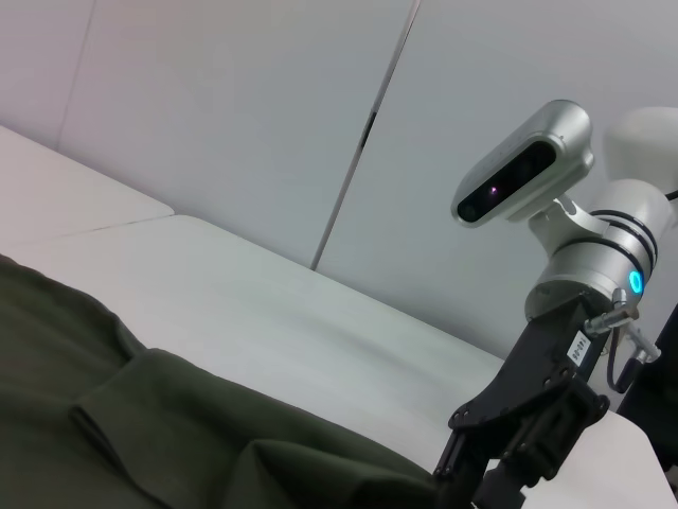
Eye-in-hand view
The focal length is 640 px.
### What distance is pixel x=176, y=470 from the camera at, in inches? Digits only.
13.2

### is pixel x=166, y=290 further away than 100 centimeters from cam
No.

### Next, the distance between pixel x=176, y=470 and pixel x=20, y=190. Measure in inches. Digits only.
17.6

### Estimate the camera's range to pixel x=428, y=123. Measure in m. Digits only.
0.719

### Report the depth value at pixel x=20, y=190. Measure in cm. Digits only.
66.8

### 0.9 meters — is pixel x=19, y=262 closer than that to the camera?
Yes.

